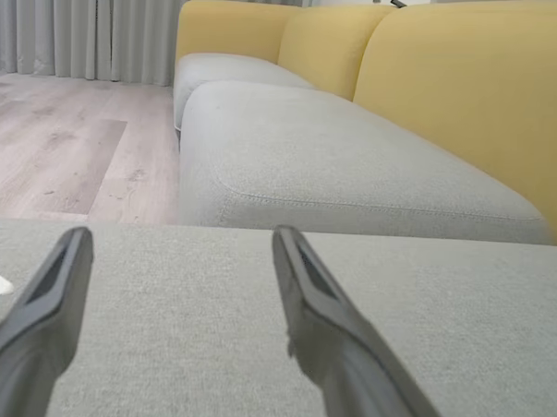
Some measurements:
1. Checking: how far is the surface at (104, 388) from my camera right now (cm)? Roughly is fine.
23 cm.
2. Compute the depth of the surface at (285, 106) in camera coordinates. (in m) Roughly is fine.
1.15 m.
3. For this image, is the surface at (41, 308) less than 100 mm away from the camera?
Yep.
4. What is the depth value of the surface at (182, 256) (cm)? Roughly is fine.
38 cm.
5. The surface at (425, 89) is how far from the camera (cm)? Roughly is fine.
128 cm.
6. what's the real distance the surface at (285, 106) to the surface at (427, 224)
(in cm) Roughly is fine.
55 cm.
